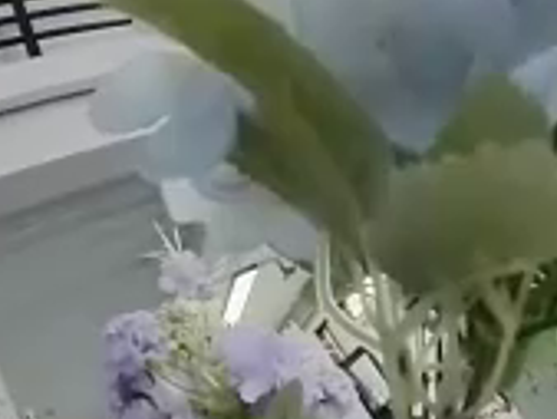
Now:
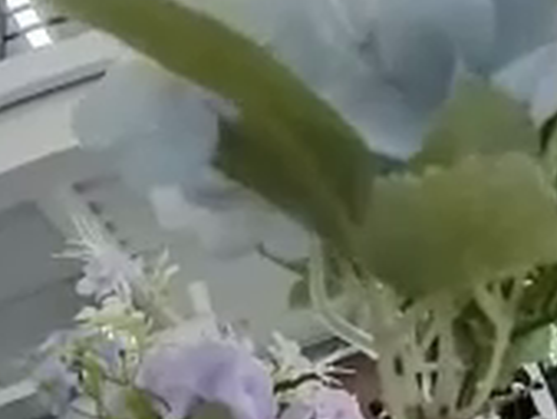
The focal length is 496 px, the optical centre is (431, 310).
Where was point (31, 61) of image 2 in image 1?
out of view
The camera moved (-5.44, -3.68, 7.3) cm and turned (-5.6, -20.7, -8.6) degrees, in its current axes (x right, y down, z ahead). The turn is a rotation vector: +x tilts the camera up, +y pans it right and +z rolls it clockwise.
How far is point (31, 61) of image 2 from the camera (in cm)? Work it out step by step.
Same point in image 1: out of view, so can't triangulate
Depth by eye ≈ 156.1 cm
